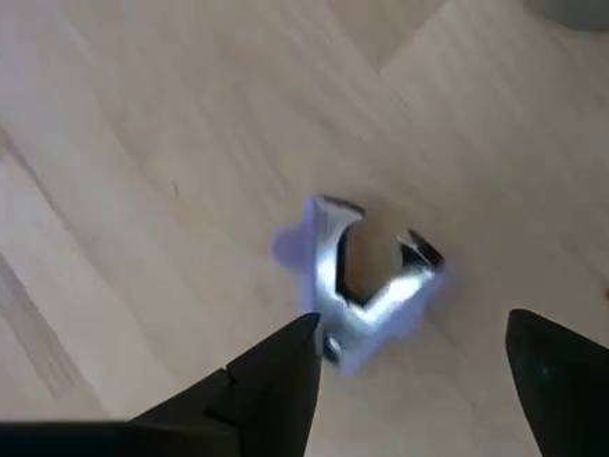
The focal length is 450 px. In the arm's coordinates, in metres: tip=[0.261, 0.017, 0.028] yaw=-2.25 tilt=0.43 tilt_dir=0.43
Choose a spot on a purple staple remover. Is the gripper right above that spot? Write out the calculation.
Purple staple remover: pixel (360, 323)
Spot straight below the gripper: (444, 296)
Gap right in the picture ~ -0.021 m
Gap up in the picture ~ -0.007 m
Picture right, in the arm's axes = (cos(yaw), sin(yaw)) = (cos(-2.25), sin(-2.25)) = (-0.628, -0.778)
Picture up, in the arm's axes = (-sin(yaw), cos(yaw)) = (0.778, -0.628)
Move = gap right * picture right + gap up * picture up = -0.021 * (-0.628, -0.778) + (-0.007) * (0.778, -0.628) = (0.008, 0.021) m
Target = tip + move = (0.261, 0.017) + (0.008, 0.021) = (0.269, 0.038) m
Length of the move = sqrt(0.008**2 + 0.021**2) = 0.022 m
Lined up (within 0.02 m)? 0.022 >= 0.02, so no
